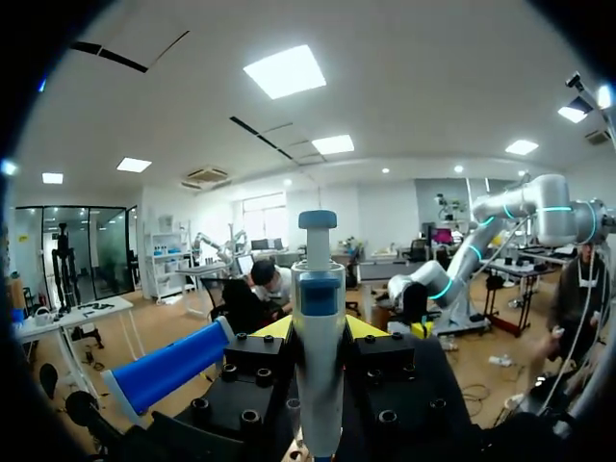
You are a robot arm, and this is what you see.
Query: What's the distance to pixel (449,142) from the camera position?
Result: 2.72 m.
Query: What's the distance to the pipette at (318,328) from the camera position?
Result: 0.08 m.
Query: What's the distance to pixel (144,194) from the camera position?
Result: 3.31 m.
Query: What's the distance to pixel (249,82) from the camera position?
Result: 1.41 m.
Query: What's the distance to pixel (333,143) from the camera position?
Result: 3.03 m.
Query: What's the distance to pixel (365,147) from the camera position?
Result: 3.23 m.
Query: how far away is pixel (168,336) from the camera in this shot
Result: 1.95 m.
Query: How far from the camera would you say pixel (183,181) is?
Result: 3.75 m.
